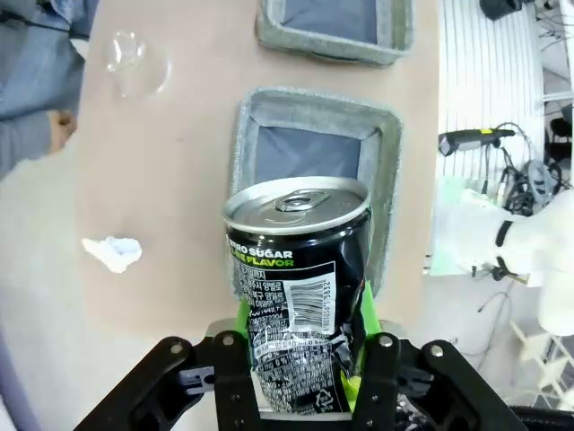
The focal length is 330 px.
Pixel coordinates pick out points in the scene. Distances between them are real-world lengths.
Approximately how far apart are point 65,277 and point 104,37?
1.206 m

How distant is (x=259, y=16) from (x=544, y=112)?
2.870ft

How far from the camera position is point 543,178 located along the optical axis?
0.741 metres

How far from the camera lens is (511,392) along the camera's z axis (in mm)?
1885

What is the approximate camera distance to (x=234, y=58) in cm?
43.9

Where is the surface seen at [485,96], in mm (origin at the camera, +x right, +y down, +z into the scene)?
(494, -315, 688)

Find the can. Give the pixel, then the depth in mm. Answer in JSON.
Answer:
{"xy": [300, 270], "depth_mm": 102}

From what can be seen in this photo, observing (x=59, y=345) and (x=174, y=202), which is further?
(x=59, y=345)

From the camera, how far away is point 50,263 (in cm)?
117.1

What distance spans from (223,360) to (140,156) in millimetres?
420

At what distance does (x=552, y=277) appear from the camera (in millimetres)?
406

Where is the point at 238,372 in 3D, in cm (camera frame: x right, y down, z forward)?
(-1.6, 4.6, 9.1)

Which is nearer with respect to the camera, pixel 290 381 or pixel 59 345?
pixel 290 381

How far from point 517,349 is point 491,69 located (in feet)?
6.842

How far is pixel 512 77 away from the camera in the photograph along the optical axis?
69.3 cm

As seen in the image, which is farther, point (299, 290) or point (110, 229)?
point (110, 229)

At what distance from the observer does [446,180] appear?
691 mm

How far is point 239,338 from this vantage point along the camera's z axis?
0.348 feet
